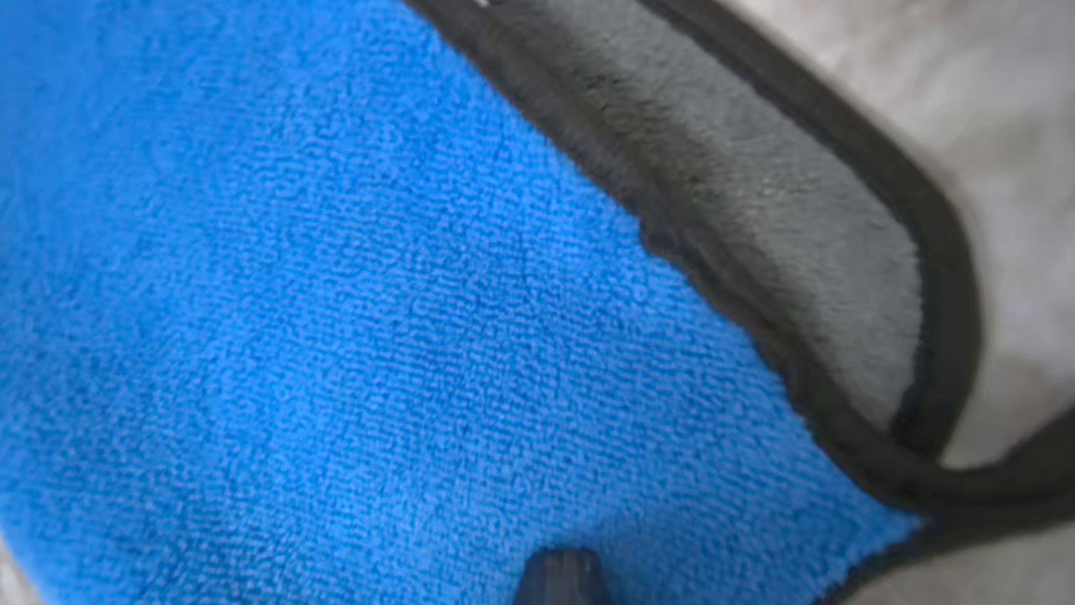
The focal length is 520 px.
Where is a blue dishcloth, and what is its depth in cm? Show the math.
Pixel: (280, 338)
Edge pixels: (4, 536), (488, 83)
Size in pixels = √((488 - 4)² + (536 - 83)²) = 663 px
Physical size ≈ 13.4 cm
Distance from the camera = focal length × physical size / size in pixels = 520 × 13.4 / 663 = 10.5 cm
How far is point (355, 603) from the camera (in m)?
0.096
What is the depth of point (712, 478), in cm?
8.6
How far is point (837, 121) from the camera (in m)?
0.086
